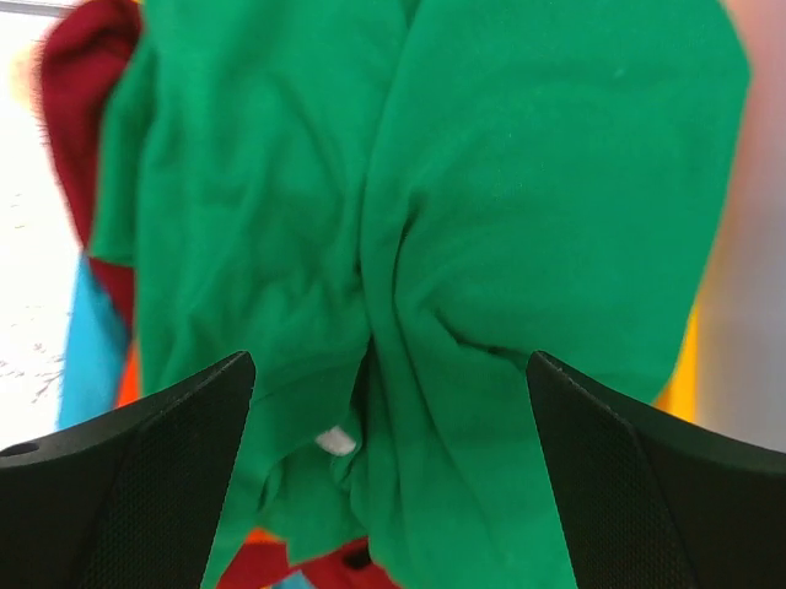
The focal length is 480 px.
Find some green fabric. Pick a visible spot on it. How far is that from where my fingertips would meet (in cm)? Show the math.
Where the fingertips would meet: pixel (388, 362), depth ≈ 14.9 cm
Green fabric: pixel (435, 190), depth ≈ 15.5 cm
Forward = object depth - fingertip depth = 15.5 - 14.9 = 0.6 cm
Right of the fingertips ≈ 1.5 cm
Down from the fingertips ≈ -5.4 cm
Straight-line distance = sqrt(forward^2 + right^2 + down^2) = sqrt(0.6^2 + 1.5^2 + (-5.4)^2) = 5.6 cm
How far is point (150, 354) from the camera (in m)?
0.162
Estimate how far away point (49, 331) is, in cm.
23.0
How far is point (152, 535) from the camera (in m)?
0.089
